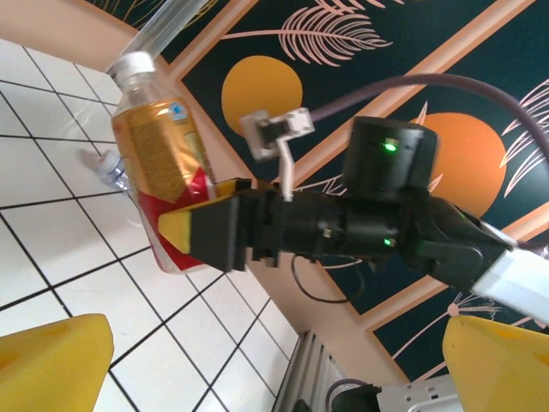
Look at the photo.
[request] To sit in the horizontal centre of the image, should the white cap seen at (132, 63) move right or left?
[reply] right
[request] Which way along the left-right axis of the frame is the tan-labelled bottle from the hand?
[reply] left
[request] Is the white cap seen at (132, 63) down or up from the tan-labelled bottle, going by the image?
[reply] up
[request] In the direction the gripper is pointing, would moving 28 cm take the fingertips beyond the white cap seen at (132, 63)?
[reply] yep
